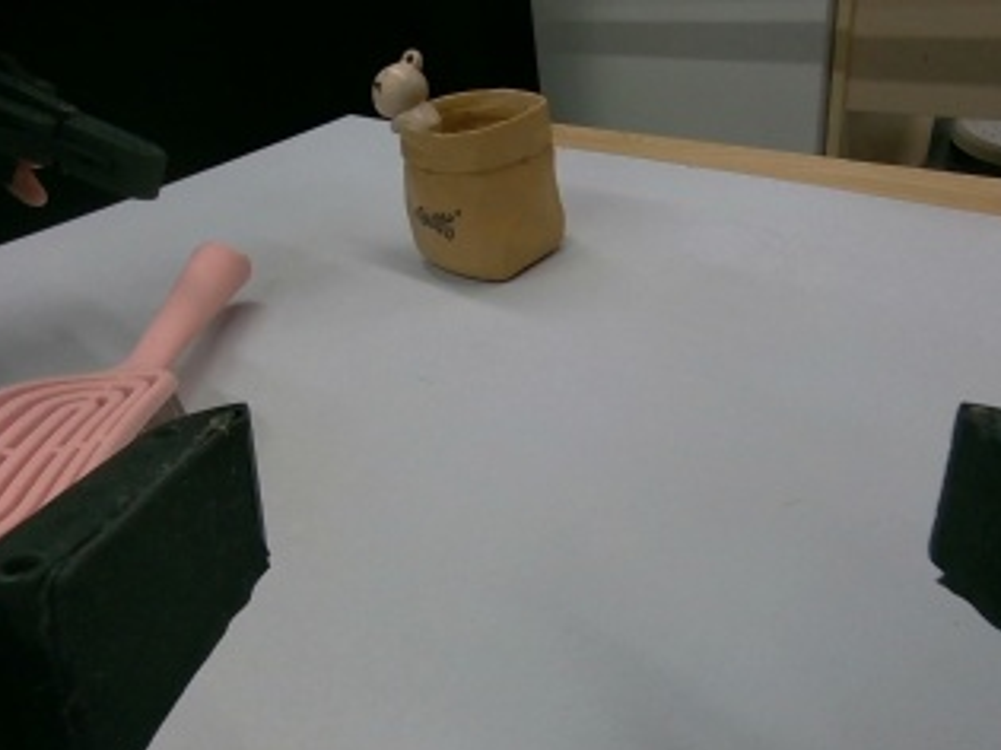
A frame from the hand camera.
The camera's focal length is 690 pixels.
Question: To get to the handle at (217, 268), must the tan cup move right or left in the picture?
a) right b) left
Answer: b) left

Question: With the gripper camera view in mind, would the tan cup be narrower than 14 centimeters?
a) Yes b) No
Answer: a) Yes

